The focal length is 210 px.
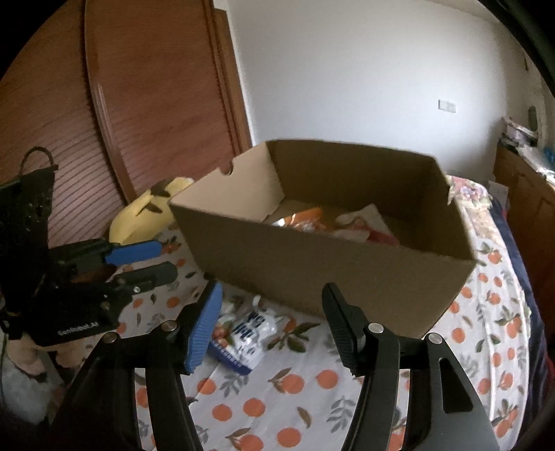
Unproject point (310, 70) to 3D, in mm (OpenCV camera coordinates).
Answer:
(341, -1417, 1485)

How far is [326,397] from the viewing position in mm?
147

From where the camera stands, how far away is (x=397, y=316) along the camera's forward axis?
0.16m

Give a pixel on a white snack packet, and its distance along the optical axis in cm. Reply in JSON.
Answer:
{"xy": [248, 333], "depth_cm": 20.0}

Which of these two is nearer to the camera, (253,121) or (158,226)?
(158,226)

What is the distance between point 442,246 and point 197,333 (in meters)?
0.23

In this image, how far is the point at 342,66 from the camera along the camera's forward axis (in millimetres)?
1341

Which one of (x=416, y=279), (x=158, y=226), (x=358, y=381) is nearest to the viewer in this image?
(x=416, y=279)

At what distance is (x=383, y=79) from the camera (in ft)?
4.13

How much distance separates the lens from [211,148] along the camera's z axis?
3.327 feet

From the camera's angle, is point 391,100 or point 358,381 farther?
point 391,100

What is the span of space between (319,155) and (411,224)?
0.20m

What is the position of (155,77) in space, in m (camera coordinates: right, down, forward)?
(-0.481, -0.628, 0.608)

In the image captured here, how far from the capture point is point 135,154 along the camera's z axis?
649 mm

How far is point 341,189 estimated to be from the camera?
1.187 feet

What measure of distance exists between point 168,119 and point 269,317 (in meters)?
0.89

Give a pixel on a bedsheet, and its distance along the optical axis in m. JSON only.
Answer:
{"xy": [312, 399], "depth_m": 0.147}

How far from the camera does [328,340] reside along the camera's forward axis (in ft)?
0.64

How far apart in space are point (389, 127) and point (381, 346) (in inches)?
77.73

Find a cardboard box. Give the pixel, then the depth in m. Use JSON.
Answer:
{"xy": [347, 274], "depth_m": 0.155}
